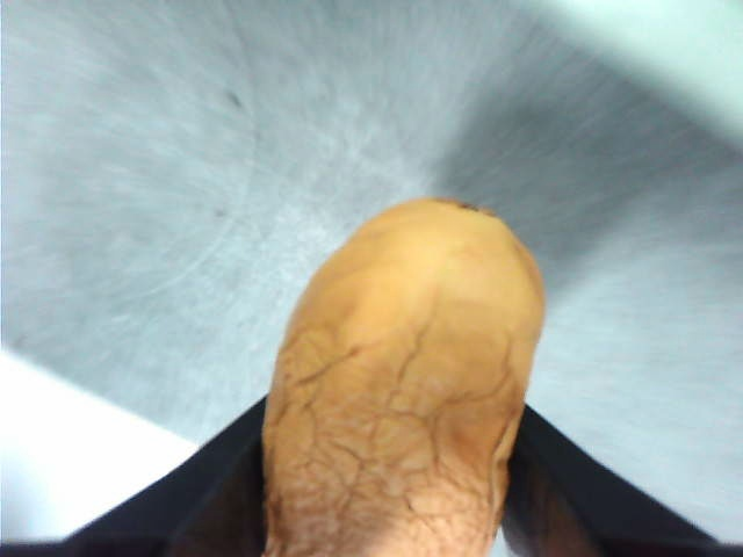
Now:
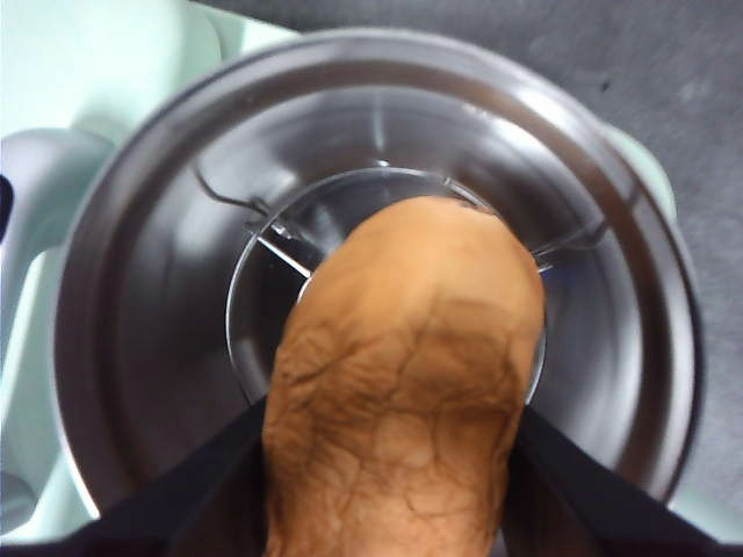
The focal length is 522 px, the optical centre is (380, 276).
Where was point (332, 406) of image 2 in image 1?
moved
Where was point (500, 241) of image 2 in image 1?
moved
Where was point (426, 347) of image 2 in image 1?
moved
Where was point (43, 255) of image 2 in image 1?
out of view
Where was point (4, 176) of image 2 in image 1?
out of view
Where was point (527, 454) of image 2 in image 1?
on the gripper
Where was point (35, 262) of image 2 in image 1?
out of view
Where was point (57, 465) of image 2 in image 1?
out of view
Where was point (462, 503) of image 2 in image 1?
moved
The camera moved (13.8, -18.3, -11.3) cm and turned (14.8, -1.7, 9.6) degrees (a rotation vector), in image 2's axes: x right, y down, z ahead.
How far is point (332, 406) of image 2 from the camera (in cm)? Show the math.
In image 1: it moved, so can't triangulate
Estimated depth ≈ 8.6 cm
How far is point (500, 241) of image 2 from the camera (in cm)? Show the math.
In image 1: it moved, so can't triangulate
Estimated depth ≈ 9.2 cm
